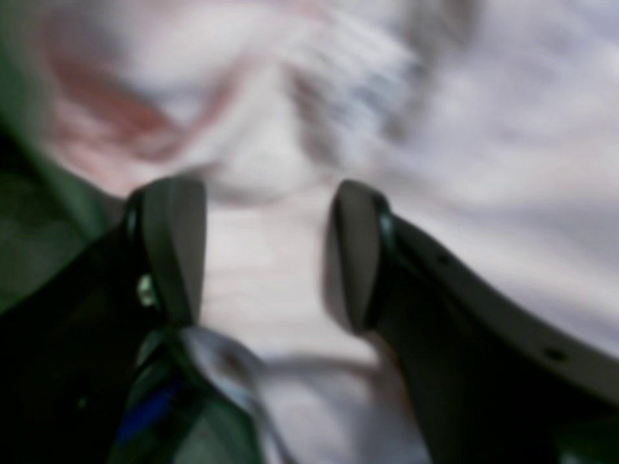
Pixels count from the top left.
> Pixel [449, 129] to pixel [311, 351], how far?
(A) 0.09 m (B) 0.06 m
(A) 0.09 m
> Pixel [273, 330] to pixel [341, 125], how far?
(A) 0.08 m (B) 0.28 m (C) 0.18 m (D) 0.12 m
(A) 0.08 m
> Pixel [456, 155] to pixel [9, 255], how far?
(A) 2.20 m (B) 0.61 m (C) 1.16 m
(C) 1.16 m
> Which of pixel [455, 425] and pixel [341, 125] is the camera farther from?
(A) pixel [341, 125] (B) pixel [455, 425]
(A) pixel [341, 125]
